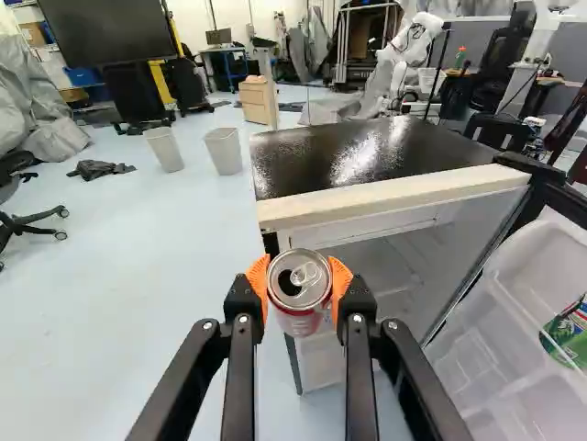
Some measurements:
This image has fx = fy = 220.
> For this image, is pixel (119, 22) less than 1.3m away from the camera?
No.
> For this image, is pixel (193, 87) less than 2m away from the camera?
No.
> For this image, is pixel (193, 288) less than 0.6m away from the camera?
No.
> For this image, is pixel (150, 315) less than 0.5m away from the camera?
No.
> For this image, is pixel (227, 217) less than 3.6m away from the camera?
Yes.
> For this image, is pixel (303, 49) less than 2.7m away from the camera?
No.
